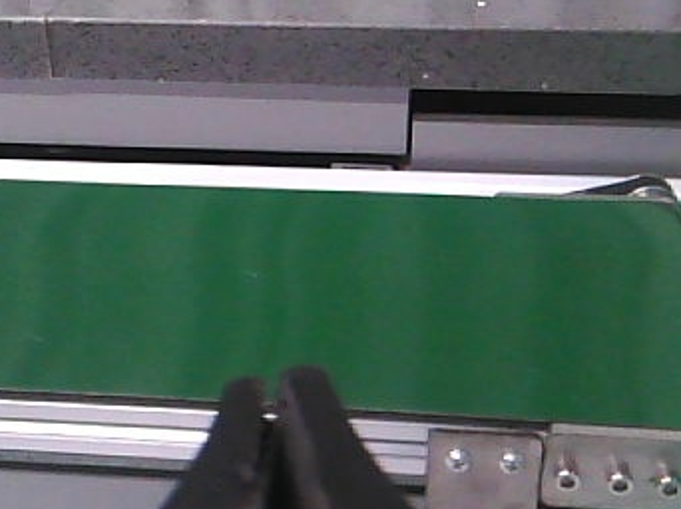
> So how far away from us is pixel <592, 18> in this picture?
0.577 m
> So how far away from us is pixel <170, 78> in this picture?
0.583 m
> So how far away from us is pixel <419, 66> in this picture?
0.572 m
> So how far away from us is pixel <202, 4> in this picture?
0.598 m
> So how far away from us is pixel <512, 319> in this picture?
0.349 m
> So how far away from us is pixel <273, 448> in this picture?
0.095 m
